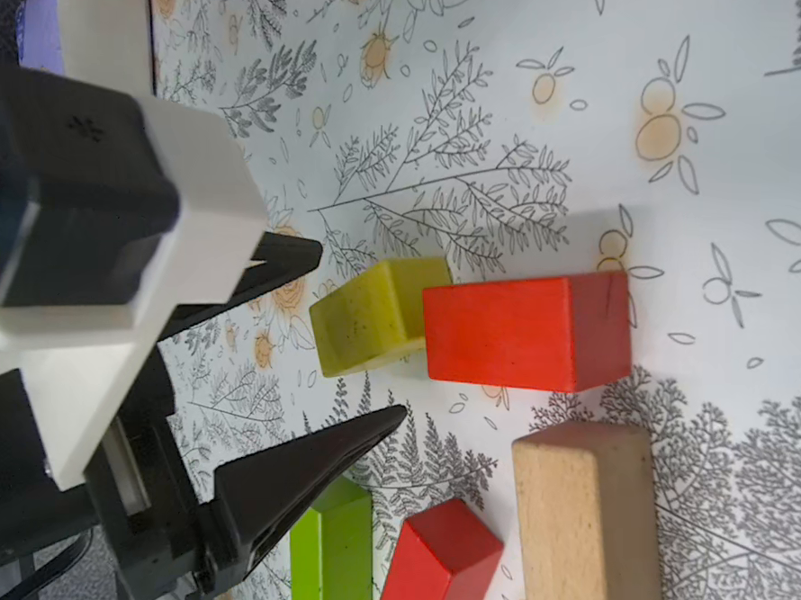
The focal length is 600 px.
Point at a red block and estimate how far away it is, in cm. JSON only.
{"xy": [526, 335], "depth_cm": 16.6}
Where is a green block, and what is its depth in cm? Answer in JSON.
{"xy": [334, 530], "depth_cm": 27.7}
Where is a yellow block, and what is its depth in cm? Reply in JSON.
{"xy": [370, 327], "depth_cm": 22.3}
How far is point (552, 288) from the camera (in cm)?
15.8
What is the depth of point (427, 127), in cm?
22.8
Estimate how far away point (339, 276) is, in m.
0.284
